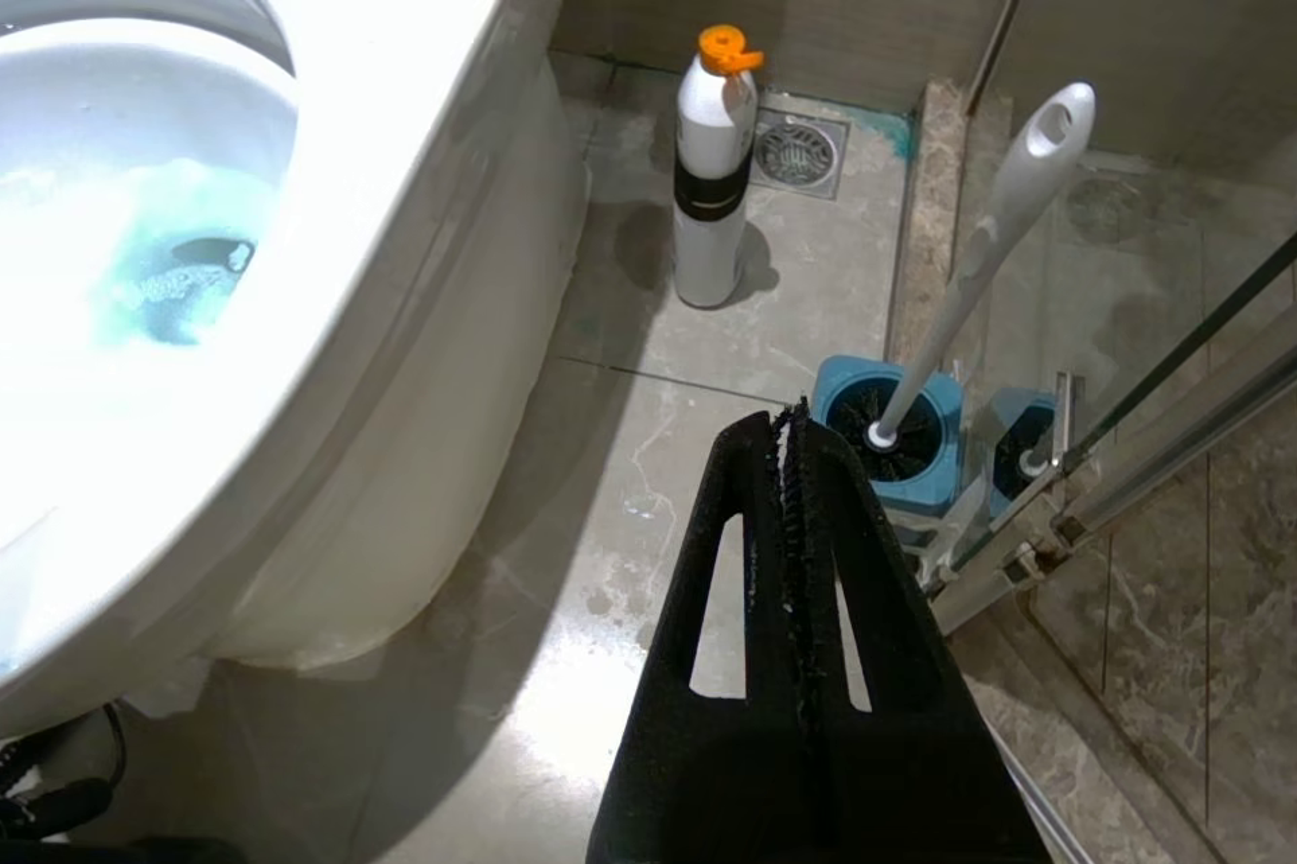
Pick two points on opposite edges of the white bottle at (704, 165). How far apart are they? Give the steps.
Actual size ≈ 5.5 cm
Edge pixels: (677, 162), (748, 170)
Size in the image = √((748 - 677)² + (170 - 162)²) = 71 px
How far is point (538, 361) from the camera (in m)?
0.762
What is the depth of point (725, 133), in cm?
61.4
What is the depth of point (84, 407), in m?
0.490
